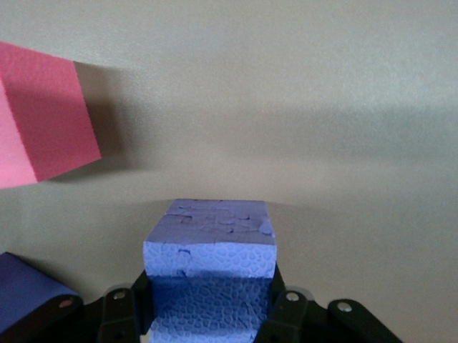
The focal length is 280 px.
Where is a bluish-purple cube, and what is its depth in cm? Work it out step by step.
Pixel: (210, 250)
Opposite edges: (146, 271), (273, 271)
Size in the image = 273 − 146 = 127 px
Physical size ≈ 5.8 cm
Distance = focal length × physical size ÷ size in the image = 280 × 5.8 ÷ 127 = 12.8 cm
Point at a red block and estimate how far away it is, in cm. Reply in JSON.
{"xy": [48, 141], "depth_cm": 13.0}
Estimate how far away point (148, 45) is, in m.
0.16
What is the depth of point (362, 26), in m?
0.15
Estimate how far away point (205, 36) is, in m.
0.16
